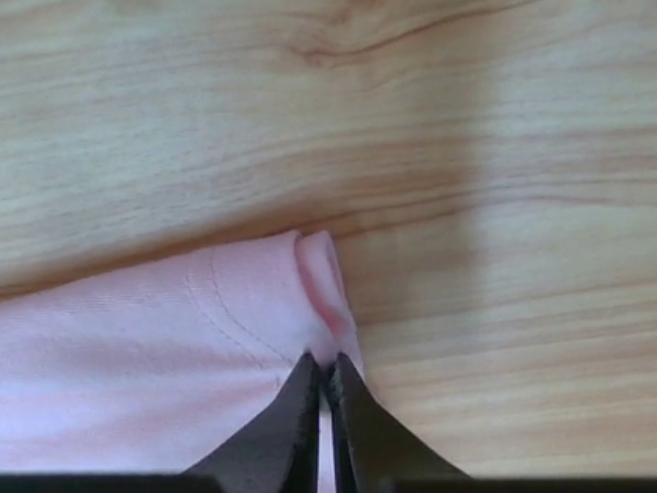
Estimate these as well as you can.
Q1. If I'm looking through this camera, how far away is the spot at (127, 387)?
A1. 160 millimeters.

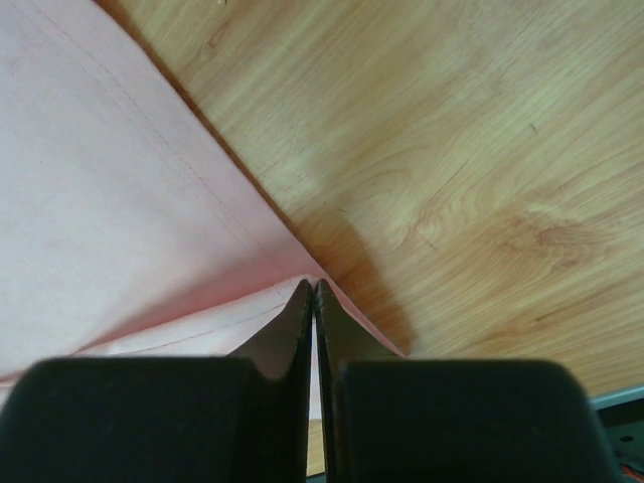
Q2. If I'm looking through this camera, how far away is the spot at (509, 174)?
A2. 142 millimeters.

